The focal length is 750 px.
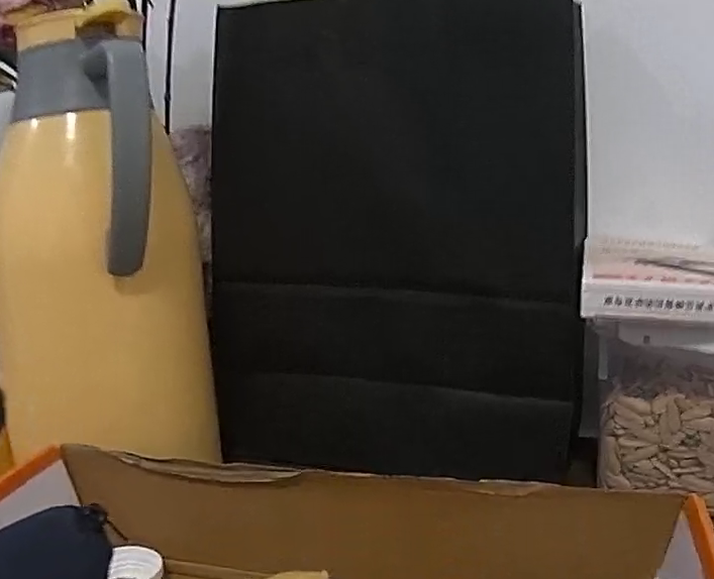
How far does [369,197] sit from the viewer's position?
0.486m

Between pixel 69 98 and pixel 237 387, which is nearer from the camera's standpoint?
pixel 69 98

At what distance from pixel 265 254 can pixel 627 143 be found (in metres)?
0.273

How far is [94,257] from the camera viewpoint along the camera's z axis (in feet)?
1.303

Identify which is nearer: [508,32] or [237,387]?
[508,32]

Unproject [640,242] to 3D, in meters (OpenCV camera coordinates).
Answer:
(0.201, -0.038, 0.510)

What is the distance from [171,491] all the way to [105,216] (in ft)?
0.503

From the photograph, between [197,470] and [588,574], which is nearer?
[588,574]

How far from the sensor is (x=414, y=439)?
19.32 inches

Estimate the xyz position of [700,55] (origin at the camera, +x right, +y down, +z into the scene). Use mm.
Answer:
(243, -178, 489)

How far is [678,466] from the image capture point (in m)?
0.415

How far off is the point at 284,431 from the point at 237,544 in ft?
0.499

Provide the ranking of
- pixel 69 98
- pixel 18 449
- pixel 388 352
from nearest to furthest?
pixel 69 98
pixel 18 449
pixel 388 352

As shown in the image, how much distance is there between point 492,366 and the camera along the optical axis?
0.466m

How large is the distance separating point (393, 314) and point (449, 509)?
0.181 meters

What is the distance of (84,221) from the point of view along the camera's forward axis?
395 millimetres

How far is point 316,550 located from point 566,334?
19.7 centimetres

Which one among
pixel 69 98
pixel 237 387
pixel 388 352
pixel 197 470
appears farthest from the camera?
pixel 237 387

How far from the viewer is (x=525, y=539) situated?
31.7 centimetres

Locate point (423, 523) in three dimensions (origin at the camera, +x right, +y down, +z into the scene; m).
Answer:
(0.031, 0.108, 0.335)

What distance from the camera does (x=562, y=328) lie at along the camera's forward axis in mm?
443

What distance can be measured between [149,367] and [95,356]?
3.3cm

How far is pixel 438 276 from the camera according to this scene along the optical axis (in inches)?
18.60
